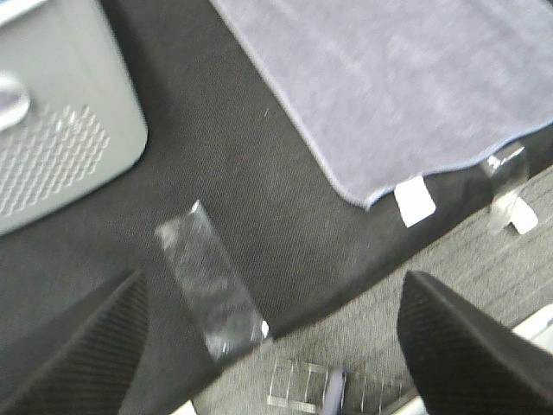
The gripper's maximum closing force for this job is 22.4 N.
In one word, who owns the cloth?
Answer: Unknown
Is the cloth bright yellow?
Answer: No, the cloth is a greyish blue-purple.
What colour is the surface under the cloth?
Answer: Black or dark grey.
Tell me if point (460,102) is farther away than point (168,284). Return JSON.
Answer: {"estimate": true}
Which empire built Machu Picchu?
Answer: The Inca Empire.
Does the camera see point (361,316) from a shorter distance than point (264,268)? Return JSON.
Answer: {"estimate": false}
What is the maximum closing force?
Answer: The maximum closing force is 22.4 N.
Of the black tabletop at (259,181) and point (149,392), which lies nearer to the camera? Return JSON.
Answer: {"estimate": "point (149,392)"}
